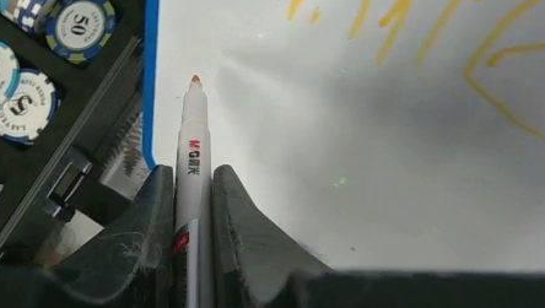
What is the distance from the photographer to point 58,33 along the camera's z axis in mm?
268

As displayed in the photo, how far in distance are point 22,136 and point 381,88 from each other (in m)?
0.185

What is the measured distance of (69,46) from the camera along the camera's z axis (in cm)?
26.7

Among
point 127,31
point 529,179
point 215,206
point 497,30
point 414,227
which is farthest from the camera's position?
point 127,31

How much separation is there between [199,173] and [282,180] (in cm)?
9.1

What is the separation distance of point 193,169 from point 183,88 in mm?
86

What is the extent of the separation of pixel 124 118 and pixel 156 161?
44 mm

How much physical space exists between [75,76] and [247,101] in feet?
0.350

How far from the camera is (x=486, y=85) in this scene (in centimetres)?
16.4

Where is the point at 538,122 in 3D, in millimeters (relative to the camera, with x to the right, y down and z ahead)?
(76, -10, 165)

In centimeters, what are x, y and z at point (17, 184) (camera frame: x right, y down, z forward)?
(-13.0, 1.6, 25.7)

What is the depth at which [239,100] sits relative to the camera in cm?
21.2

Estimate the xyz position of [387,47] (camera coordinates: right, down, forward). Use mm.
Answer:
(35, -34, 170)

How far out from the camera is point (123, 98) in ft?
0.912

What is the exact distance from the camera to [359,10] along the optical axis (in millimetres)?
166

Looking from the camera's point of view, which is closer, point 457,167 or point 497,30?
point 497,30

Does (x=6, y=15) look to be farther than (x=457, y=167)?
Yes

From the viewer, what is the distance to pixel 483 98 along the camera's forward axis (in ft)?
0.549

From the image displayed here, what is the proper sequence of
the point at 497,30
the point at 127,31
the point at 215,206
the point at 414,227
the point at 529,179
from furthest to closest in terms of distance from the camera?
the point at 127,31 > the point at 414,227 > the point at 529,179 > the point at 497,30 > the point at 215,206

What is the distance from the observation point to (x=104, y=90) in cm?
25.8

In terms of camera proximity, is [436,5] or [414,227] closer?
[436,5]

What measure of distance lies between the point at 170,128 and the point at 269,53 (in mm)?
74

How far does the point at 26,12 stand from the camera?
25.7 centimetres
